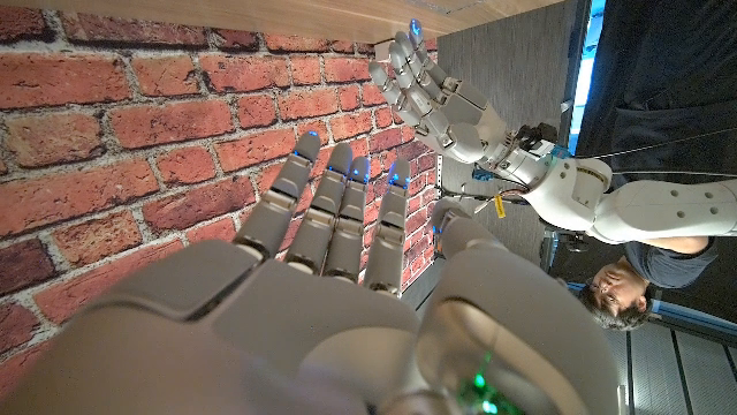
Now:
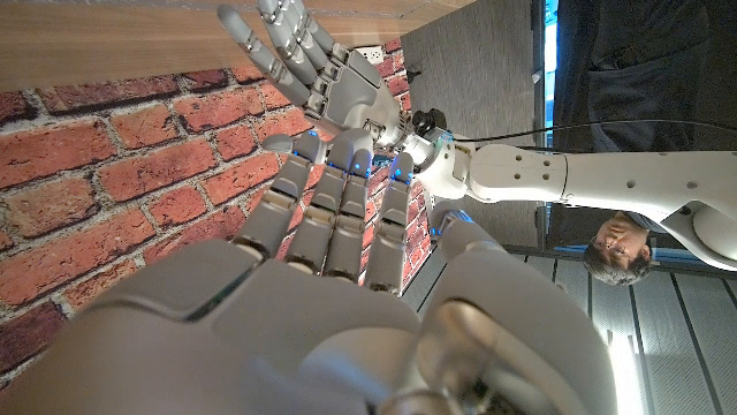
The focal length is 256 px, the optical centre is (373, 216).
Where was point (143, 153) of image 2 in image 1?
[159, 103]
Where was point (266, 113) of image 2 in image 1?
[292, 88]
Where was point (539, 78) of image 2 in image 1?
[567, 108]
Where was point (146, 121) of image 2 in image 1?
[168, 70]
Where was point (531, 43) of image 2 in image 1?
[565, 71]
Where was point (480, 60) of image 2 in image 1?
[510, 79]
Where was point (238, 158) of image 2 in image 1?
[256, 128]
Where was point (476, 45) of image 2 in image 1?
[508, 64]
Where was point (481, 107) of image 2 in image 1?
hidden
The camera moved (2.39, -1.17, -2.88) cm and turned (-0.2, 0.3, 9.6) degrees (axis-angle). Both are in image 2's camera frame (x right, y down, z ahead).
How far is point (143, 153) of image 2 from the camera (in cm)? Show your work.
Match in image 1: (159, 103)
Lens distortion: small, but non-square pixels can throw off triangulation
Depth: about 45.5 cm
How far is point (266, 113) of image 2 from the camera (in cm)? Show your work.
Match in image 1: (292, 88)
Lens distortion: small, but non-square pixels can throw off triangulation
Depth: about 62.7 cm
